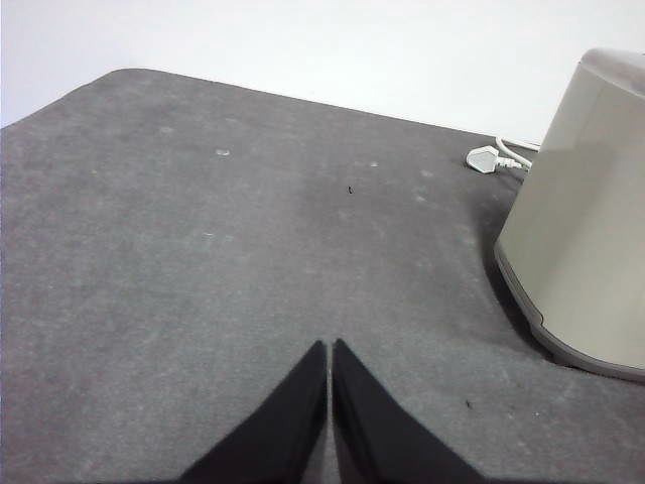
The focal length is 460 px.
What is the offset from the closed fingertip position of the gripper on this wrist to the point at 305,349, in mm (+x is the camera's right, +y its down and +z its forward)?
(-16, 37, 163)

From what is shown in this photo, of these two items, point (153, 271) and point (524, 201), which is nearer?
point (153, 271)

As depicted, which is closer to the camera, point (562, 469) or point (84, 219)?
point (562, 469)

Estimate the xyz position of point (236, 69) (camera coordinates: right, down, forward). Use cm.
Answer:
(-14.2, -26.2, 69.4)

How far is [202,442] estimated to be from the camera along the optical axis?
0.736 ft

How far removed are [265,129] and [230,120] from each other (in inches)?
1.85

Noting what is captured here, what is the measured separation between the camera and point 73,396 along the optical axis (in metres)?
0.23

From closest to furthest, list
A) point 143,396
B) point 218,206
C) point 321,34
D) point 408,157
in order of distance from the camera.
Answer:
1. point 143,396
2. point 218,206
3. point 408,157
4. point 321,34

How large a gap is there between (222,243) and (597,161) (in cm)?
26.4

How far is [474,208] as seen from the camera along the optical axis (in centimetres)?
50.5

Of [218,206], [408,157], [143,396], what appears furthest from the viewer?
[408,157]

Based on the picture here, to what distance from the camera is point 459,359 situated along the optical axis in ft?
0.99

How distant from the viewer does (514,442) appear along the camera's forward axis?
25.7cm

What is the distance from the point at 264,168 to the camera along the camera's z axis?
490mm

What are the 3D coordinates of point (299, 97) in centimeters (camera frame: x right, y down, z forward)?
(-4.7, -22.7, 71.6)

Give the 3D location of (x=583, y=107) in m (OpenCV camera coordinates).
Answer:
(0.159, -0.085, 0.290)

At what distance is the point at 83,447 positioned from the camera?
21.2 centimetres

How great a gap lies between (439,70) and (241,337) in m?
0.56

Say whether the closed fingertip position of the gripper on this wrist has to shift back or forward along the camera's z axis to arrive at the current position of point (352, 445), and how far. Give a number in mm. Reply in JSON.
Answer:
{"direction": "back", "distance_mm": 33}

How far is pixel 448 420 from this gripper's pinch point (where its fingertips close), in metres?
0.17

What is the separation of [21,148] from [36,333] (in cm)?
25.3

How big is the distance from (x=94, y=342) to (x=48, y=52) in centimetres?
61.0

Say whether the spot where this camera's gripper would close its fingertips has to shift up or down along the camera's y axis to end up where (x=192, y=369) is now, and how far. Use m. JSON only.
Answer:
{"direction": "down", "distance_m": 0.042}

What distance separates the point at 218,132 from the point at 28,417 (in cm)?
39.5

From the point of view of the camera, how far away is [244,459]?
0.07 m

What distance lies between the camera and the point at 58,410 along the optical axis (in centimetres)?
22.4

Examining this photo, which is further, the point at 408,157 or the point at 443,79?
the point at 443,79
